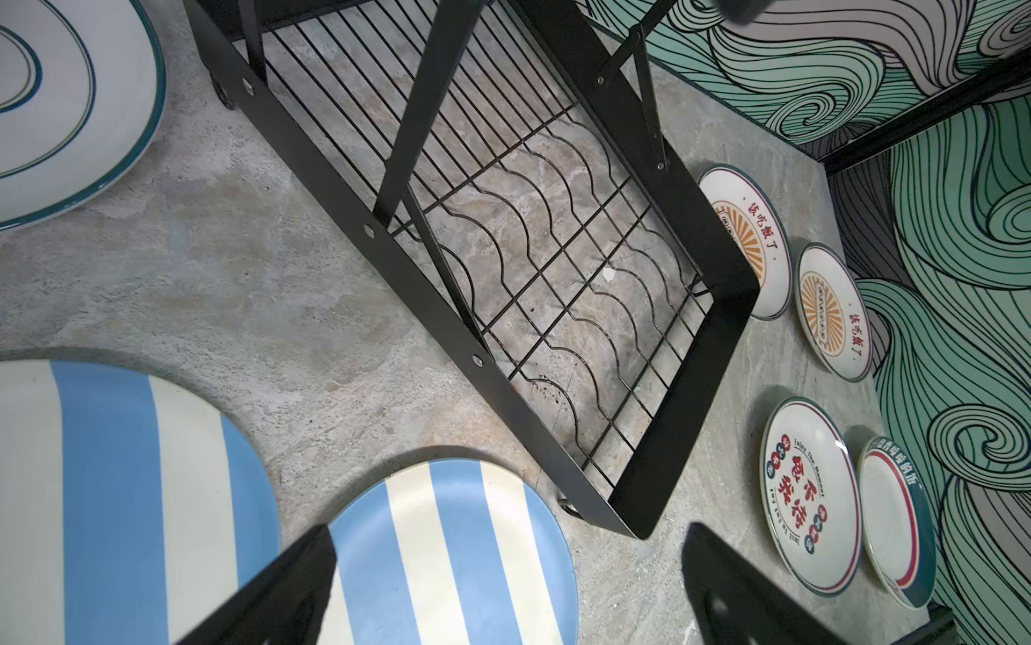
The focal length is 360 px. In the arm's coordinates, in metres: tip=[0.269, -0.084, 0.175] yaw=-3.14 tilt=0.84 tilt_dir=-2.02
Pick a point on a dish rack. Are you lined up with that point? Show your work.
Dish rack: at (459, 122)
Going straight down, the gripper lands at: (396, 480)
Offset right in the image: about 0.032 m
Offset up in the image: about 0.268 m
Image right, in the arm's axes = (cos(yaw), sin(yaw)) = (cos(-3.14), sin(-3.14)) = (-1.000, -0.002)
Image up, in the arm's axes = (-sin(yaw), cos(yaw)) = (0.002, -1.000)
Move = offset right * image right + offset up * image up = 0.032 * (-1.000, -0.002) + 0.268 * (0.002, -1.000) = (-0.031, -0.268) m
Target = tip + move = (0.269, -0.084) + (-0.031, -0.268) = (0.238, -0.352) m
Distance to move = sqrt((-0.031)^2 + (-0.268)^2) = 0.270 m
Lined up (within 0.02 m)? 0.270 >= 0.02, so no
